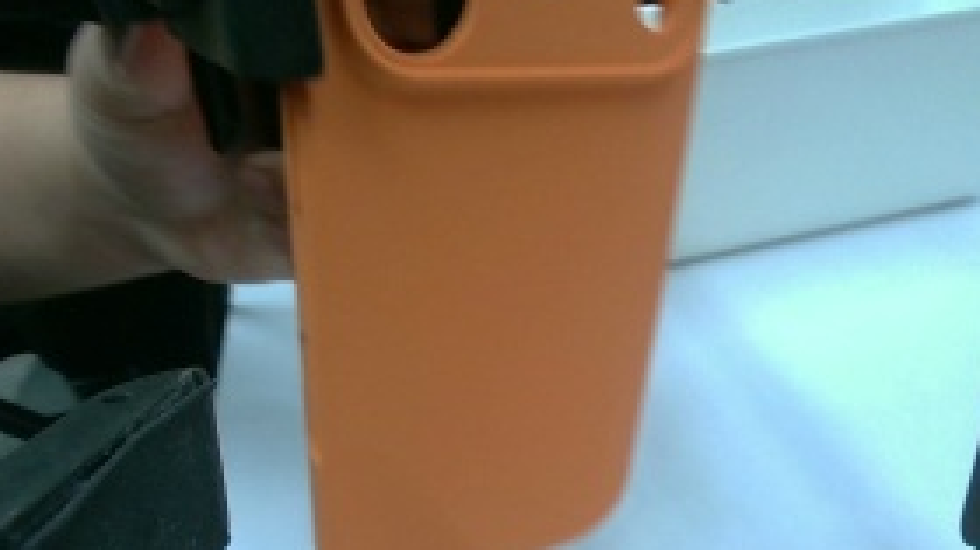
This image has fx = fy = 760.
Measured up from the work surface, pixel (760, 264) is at 0.00 m.
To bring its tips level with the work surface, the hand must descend 0.10 m.
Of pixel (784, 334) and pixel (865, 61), pixel (865, 61) is higher.
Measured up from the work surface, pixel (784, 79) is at 0.08 m.
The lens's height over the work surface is 0.17 m.
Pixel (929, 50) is 0.08 m above the work surface.
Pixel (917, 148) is 0.04 m above the work surface.
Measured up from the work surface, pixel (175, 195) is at 0.11 m.
